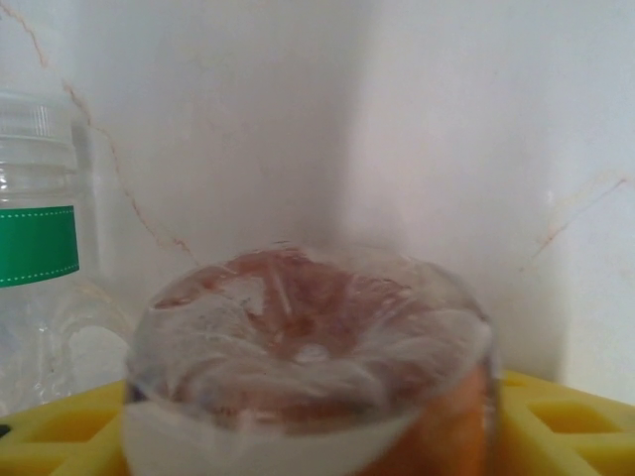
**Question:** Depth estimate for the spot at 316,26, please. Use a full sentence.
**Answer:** The image puts the spot at 316,26 at a depth of 9 cm.

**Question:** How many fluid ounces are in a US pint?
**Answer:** A US pint has 16 US fluid ounces.

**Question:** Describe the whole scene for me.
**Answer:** A clear, rounded plastic container with reddish-brown and orange tones fills the lower middle of the view, with yellow gripper fingers on both sides. At the left edge is part of a clear plastic bottle with a green band. Behind them is a pale surface with thin brownish veins.

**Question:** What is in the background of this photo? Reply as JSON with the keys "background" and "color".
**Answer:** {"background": "marble-like surface with thin brownish veins", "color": "whitish grey"}

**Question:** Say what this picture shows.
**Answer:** It shows a close-up of the end of a clear plastic container with something reddish-brown or orange in it, between two yellow gripper fingers.

